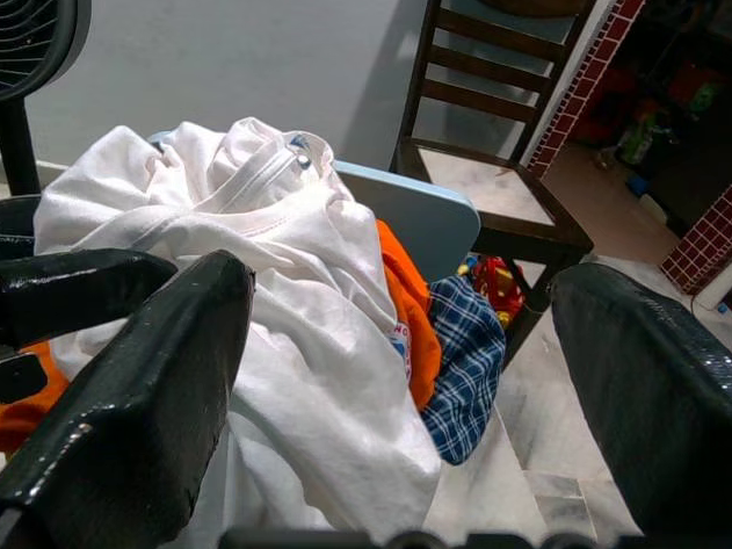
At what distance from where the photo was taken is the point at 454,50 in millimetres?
1098

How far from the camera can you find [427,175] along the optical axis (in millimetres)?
1019

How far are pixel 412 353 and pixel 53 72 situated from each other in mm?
492

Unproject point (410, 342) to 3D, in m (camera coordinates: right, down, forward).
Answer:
(0.034, 0.053, 0.367)

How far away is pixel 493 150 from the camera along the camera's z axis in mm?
1320

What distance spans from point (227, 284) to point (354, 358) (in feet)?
0.571

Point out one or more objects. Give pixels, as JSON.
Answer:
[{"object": "orange garment", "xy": [400, 297]}]

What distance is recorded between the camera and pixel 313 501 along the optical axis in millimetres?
204

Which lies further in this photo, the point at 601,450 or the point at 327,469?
the point at 327,469

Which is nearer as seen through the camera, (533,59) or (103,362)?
(103,362)

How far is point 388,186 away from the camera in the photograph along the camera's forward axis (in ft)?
1.654

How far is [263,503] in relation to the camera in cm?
20.4

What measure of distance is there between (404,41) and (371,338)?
1.039m

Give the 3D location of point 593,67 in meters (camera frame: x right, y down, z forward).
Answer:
(0.581, -0.528, 1.190)

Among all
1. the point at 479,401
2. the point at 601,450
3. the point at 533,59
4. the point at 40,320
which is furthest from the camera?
the point at 533,59

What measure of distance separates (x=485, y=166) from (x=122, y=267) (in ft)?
3.533

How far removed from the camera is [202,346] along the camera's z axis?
73 millimetres

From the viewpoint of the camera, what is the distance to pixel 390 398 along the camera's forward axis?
0.261m
